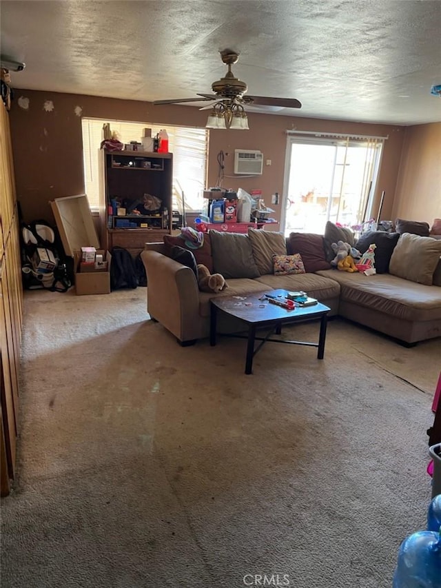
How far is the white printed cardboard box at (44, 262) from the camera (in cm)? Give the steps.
Opposite edges: (43, 247), (43, 273)
Physical size ≈ 30.6 cm
Size in pixels = 273 - 247 = 26 px
Focal length ≈ 410 px
Depth = focal length * physical size / size in pixels = 410 * 30.6 / 26 = 482.5 cm
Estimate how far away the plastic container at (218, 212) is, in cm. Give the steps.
Opposite edges: (217, 199), (217, 223)
Physical size ≈ 31.4 cm
Size in pixels = 223 - 199 = 24 px
Depth = focal length * physical size / size in pixels = 410 * 31.4 / 24 = 536.4 cm
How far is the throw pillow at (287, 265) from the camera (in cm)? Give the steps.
Opposite edges: (273, 266), (303, 264)
Physical size ≈ 32.5 cm
Size in pixels = sqrt((303 - 273)^2 + (266 - 264)^2) = 30 px
Depth = focal length * physical size / size in pixels = 410 * 32.5 / 30 = 444.2 cm
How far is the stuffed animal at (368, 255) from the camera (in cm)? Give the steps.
Opposite edges: (371, 244), (371, 267)
Physical size ≈ 26.2 cm
Size in pixels = 267 - 244 = 23 px
Depth = focal length * physical size / size in pixels = 410 * 26.2 / 23 = 467.0 cm
